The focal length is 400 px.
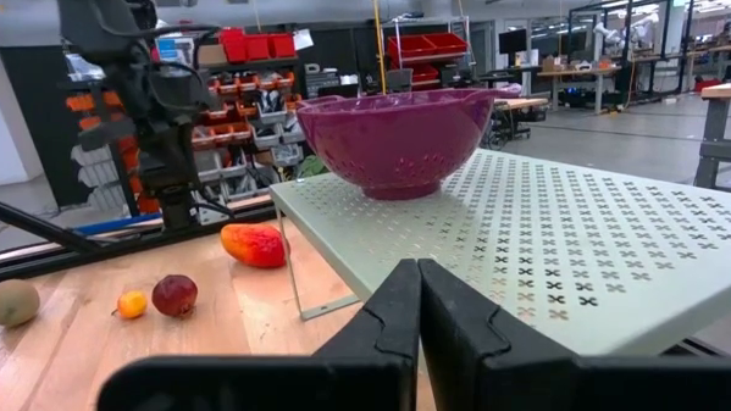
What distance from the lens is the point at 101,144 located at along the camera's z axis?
0.43m

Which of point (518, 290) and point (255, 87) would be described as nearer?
point (518, 290)

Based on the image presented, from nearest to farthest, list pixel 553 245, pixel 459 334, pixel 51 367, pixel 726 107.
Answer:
pixel 459 334
pixel 553 245
pixel 51 367
pixel 726 107

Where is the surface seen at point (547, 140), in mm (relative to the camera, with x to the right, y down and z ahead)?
(2174, -773, 4641)

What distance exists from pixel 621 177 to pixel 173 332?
0.46 meters

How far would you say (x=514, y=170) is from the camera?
0.34 meters

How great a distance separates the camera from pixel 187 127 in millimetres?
518

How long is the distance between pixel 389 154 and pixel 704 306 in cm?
17.4

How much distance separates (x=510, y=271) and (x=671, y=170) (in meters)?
3.83

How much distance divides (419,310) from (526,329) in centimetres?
2.0

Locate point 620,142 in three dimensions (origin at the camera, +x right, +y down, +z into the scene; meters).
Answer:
(2.763, -0.688, 4.165)

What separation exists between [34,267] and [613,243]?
0.80 metres

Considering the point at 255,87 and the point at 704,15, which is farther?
the point at 704,15

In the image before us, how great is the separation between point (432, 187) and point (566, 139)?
4955 mm

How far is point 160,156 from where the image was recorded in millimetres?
512

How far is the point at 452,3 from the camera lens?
16.514 ft

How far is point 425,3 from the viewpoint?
5.01m

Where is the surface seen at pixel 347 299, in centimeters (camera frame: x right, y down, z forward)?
(-2.1, 10.9, 45.8)

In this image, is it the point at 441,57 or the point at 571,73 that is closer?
the point at 441,57

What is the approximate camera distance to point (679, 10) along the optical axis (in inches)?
186.46

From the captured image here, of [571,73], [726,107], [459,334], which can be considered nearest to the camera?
[459,334]

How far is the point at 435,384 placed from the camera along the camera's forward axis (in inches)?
3.33

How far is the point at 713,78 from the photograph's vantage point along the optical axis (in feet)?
15.99
